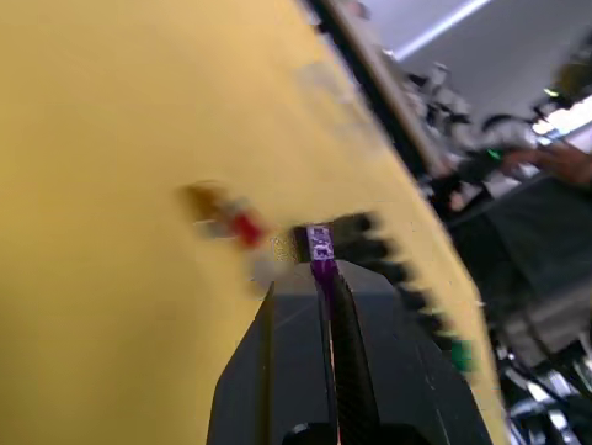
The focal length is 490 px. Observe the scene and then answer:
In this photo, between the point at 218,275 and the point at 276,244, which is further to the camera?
the point at 276,244

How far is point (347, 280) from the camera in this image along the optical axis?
8.5cm

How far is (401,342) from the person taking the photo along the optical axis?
0.226ft

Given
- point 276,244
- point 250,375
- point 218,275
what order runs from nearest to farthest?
point 250,375 < point 218,275 < point 276,244

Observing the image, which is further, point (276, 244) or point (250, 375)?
point (276, 244)

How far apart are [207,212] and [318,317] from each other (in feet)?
0.346

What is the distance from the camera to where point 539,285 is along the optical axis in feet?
3.427

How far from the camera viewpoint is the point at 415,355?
67 mm

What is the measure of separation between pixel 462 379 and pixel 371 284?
0.022 m

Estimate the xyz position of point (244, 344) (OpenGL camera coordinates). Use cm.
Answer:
(-0.8, -1.8, -7.2)

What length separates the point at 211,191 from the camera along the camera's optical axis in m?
0.180

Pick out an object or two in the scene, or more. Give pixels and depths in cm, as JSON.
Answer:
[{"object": "purple fuse", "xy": [319, 249], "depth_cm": 10.1}]

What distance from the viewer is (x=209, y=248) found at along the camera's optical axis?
160 mm

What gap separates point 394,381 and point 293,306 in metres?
0.020

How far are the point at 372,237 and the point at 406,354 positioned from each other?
0.153 metres

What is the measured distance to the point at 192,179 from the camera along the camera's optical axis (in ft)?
0.568

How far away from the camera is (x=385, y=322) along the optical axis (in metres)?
0.072

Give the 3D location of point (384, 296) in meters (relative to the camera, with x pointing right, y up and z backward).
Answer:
(0.014, -0.012, -0.079)
